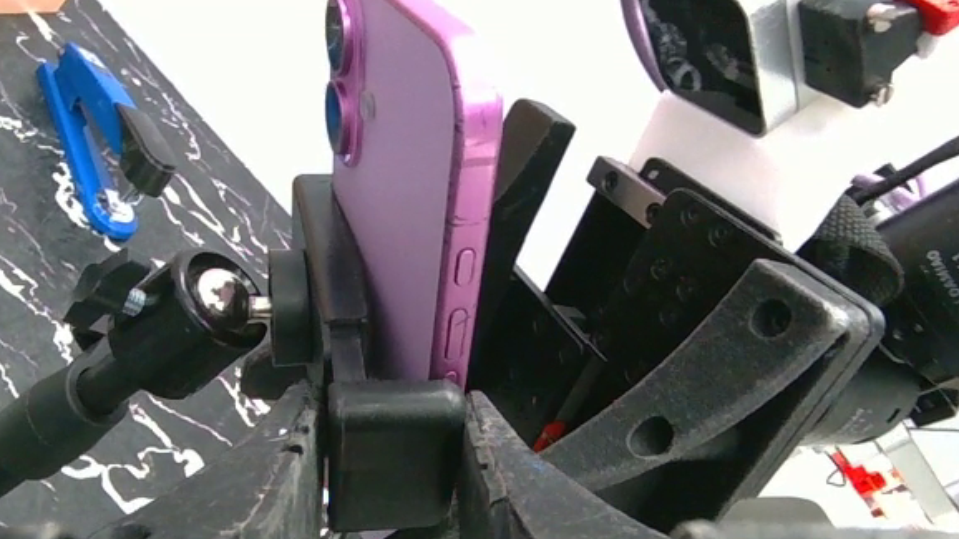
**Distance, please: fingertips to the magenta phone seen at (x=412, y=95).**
6.4 cm

